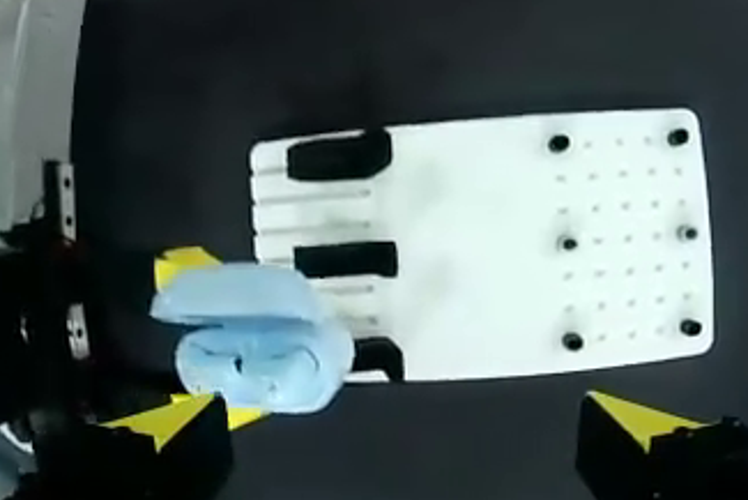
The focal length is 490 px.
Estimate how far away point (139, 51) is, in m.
0.333
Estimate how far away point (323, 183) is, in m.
0.304
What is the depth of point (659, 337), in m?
0.278
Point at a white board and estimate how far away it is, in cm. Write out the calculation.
Location: (482, 206)
Edges: (474, 120), (493, 375)
Span in the image = √((493 - 474)² + (375 - 120)²) = 256 px
Real span ≈ 15.8 cm
Depth = focal length × real span / span in the image = 490 × 15.8 / 256 = 30.2 cm
